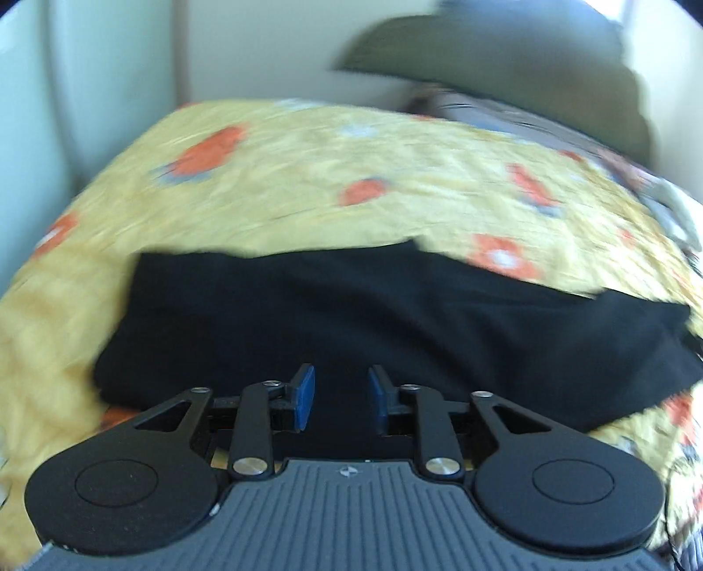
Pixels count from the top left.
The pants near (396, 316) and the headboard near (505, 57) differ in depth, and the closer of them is the pants.
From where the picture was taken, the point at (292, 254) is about 31.2cm away.
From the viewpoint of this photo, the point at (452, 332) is 28.5cm away.
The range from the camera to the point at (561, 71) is 108.0cm.
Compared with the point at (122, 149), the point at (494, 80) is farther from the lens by 32.7cm.
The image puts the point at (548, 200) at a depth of 51.7cm.
